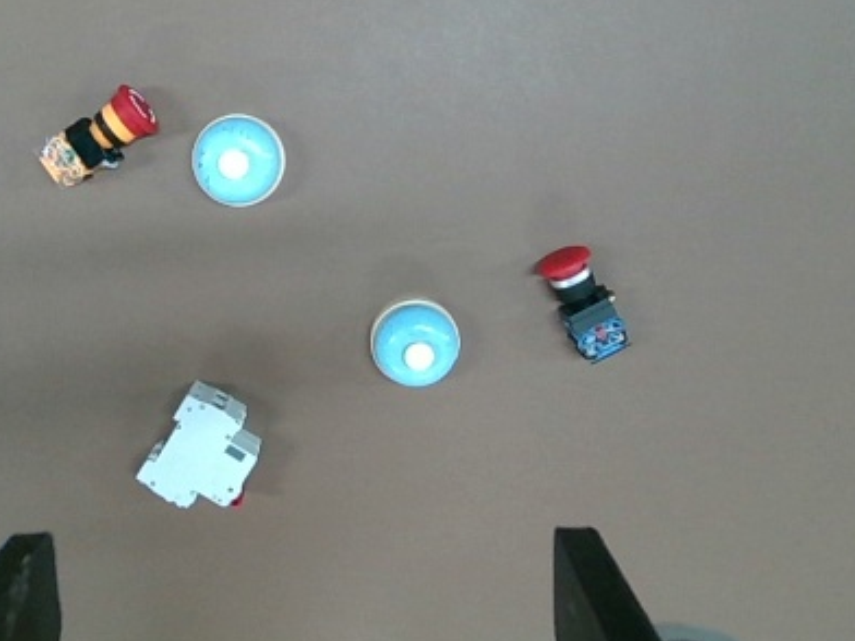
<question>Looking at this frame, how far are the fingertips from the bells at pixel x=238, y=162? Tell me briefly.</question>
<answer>The bells at pixel x=238, y=162 is 41.7 cm away.</answer>
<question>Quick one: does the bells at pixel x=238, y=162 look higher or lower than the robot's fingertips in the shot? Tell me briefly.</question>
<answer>The bells at pixel x=238, y=162 is higher in the shot.</answer>
